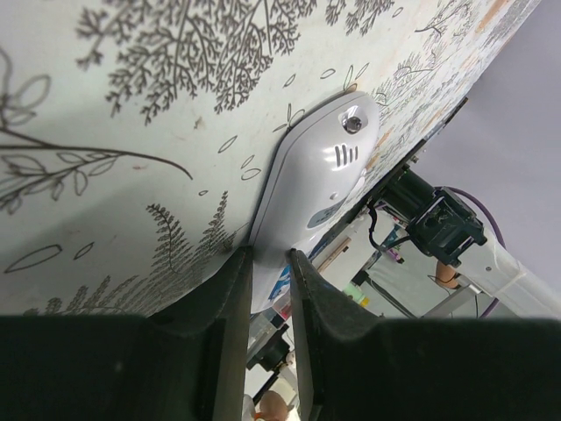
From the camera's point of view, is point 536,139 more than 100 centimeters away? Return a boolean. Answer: false
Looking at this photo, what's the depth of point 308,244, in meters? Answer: I'd estimate 0.146 meters.
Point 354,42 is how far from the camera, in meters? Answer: About 0.095 meters from the camera.
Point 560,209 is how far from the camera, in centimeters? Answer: Depth: 65.4 centimeters.
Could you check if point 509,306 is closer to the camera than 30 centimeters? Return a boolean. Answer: false
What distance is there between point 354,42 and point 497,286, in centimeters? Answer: Roughly 47.5 centimeters.
